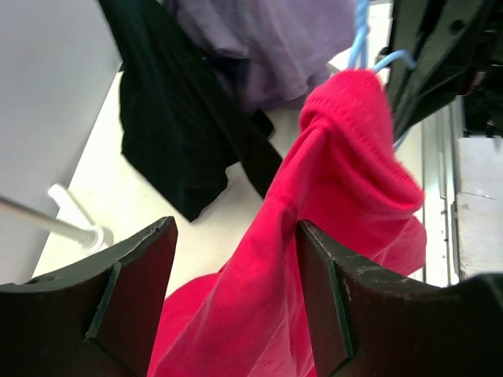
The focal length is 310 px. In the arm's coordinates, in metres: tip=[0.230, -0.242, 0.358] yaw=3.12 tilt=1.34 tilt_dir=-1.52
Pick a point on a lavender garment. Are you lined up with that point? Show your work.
Lavender garment: pixel (288, 38)
Spot straight below the gripper: (317, 300)
Gap right in the image ≈ 0.022 m (as if seen from straight overhead; perspective puts the point's pixel left of the landing spot)
Gap up in the image ≈ 0.241 m
Image right, in the arm's axes = (cos(yaw), sin(yaw)) = (cos(3.12), sin(3.12)) = (-1.000, 0.022)
Image up, in the arm's axes = (-sin(yaw), cos(yaw)) = (-0.022, -1.000)
Move = gap right × image right + gap up × image up = 0.022 × (-1.000, 0.022) + 0.241 × (-0.022, -1.000) = (-0.027, -0.241) m
New position = tip + move = (0.230, -0.242) + (-0.027, -0.241) = (0.203, -0.483) m
Length of the move = √((-0.027)² + (-0.241)²) = 0.243 m
Lined up (within 0.02 m)? 0.243 ≥ 0.02, so no
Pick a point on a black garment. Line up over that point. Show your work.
Black garment: pixel (185, 129)
Spot straight below the gripper: (317, 300)
Gap right in the image ≈ -0.121 m
Gap up in the image ≈ 0.186 m
Image right, in the arm's axes = (cos(yaw), sin(yaw)) = (cos(3.12), sin(3.12)) = (-1.000, 0.022)
Image up, in the arm's axes = (-sin(yaw), cos(yaw)) = (-0.022, -1.000)
Move = gap right × image right + gap up × image up = -0.121 × (-1.000, 0.022) + 0.186 × (-0.022, -1.000) = (0.117, -0.189) m
New position = tip + move = (0.230, -0.242) + (0.117, -0.189) = (0.347, -0.431) m
Length of the move = √(0.117² + (-0.189)²) = 0.222 m
Already lined up (within 0.02 m)? 0.222 ≥ 0.02, so no
